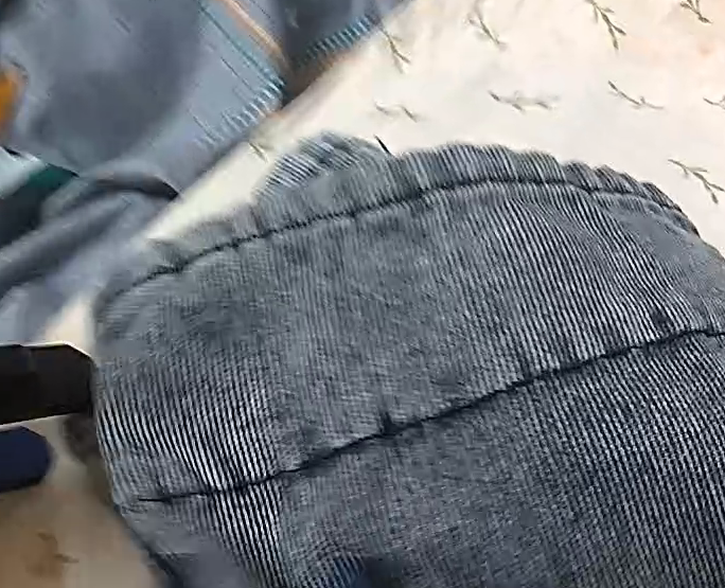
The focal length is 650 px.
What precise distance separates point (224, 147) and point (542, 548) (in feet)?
0.682

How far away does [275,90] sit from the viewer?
28.8cm

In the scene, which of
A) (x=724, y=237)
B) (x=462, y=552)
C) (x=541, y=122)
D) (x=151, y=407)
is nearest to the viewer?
(x=462, y=552)

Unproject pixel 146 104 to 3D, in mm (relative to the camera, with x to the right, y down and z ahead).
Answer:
(-96, -91, 283)

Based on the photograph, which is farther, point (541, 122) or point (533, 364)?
point (541, 122)

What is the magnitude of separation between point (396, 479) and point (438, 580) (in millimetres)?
19

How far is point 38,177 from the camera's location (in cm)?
25.5

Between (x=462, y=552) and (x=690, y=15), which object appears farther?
(x=690, y=15)

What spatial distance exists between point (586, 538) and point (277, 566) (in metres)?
0.053

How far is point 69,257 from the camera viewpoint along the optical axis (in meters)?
0.250

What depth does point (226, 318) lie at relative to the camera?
0.448 feet

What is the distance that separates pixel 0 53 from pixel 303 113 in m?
0.149

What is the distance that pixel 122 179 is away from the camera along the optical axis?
25.8 cm

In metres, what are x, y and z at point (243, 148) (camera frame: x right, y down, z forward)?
(-0.046, -0.059, 0.255)

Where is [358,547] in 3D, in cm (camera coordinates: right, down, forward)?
(0.0, 4.2, 10.4)

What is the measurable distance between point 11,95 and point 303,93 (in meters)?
0.133

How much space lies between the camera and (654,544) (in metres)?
0.095

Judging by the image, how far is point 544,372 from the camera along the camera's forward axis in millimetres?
116

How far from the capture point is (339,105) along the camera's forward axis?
0.263 meters

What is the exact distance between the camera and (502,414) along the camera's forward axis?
11.5cm

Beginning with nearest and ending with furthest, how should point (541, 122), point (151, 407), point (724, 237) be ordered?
point (151, 407) < point (724, 237) < point (541, 122)

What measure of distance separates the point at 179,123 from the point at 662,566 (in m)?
0.260
